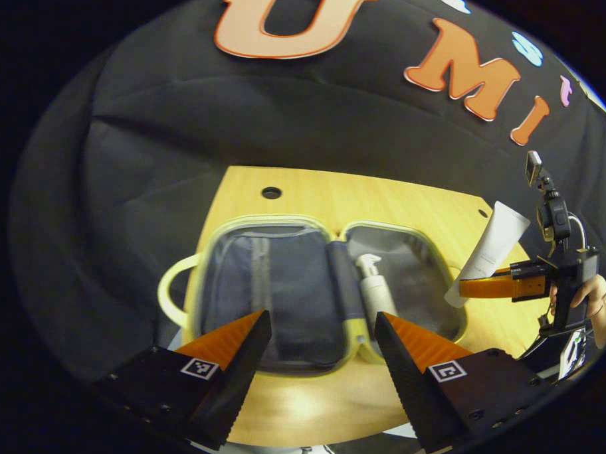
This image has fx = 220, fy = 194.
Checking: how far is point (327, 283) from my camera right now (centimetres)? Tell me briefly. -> The distance between the lens and point (327, 283) is 35.2 cm.
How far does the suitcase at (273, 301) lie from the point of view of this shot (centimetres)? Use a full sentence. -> Along the camera's viewing axis, the suitcase at (273, 301) is 33.1 cm out.
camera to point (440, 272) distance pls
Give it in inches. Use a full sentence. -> The estimated depth of point (440, 272) from the camera is 15.0 in.
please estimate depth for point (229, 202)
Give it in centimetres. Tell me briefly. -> Point (229, 202) has a depth from the camera of 54.8 cm.
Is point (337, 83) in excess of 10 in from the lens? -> Yes
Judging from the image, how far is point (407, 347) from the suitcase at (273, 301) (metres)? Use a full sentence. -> The vector from point (407, 347) to the suitcase at (273, 301) has a length of 0.274 m.
